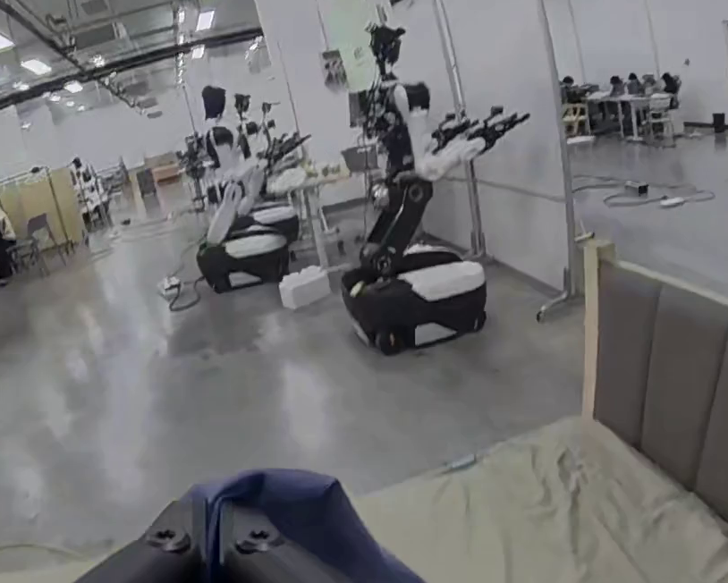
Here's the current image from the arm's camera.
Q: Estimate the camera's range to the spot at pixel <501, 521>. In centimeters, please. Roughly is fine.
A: 86 centimetres
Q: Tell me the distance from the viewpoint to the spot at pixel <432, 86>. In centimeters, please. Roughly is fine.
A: 344 centimetres
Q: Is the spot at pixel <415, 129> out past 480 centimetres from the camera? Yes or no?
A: no
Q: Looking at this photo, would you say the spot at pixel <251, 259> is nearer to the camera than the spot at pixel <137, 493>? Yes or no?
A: no
